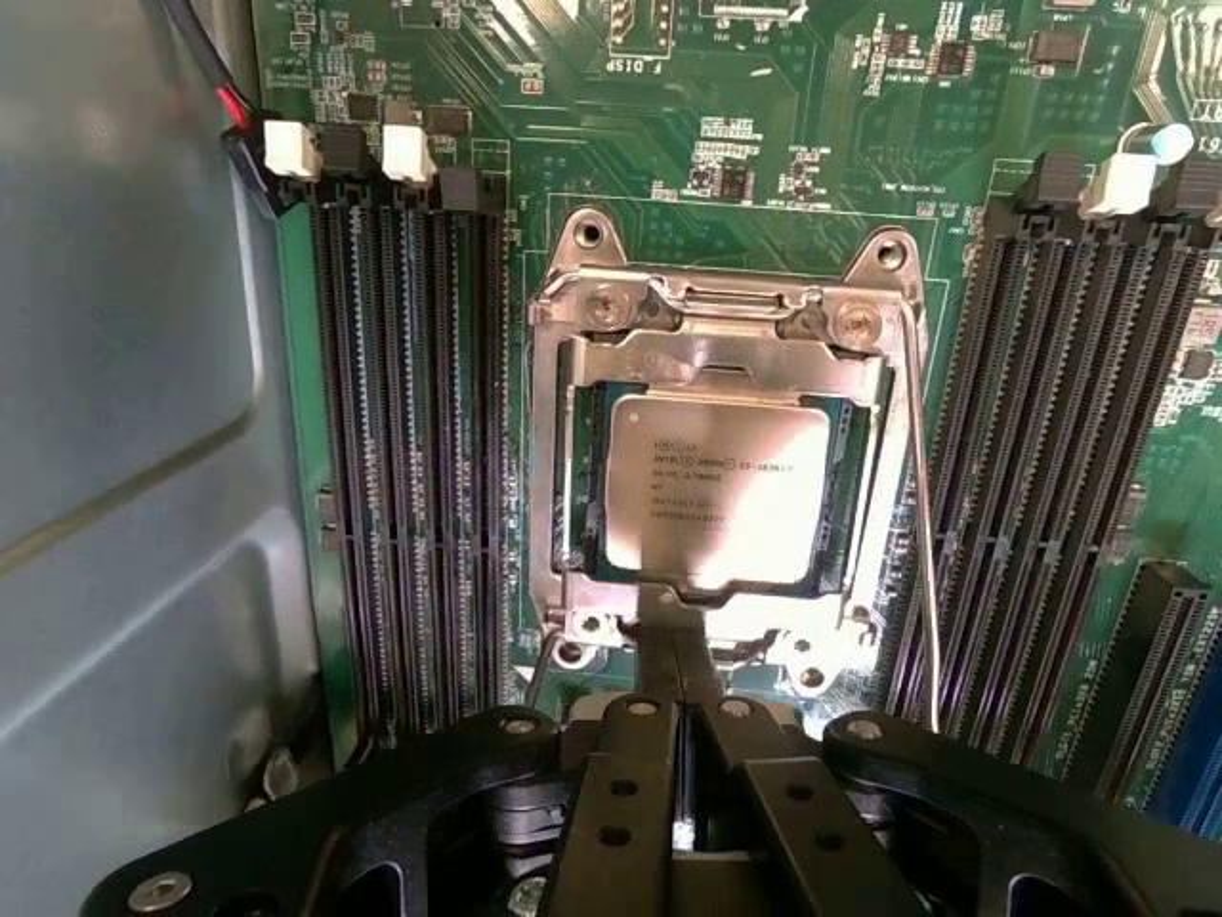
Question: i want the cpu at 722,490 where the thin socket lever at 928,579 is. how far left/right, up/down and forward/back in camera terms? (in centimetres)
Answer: right 4.5 centimeters, down 1.9 centimeters, forward 0.8 centimeters

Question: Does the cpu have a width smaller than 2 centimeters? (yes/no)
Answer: no

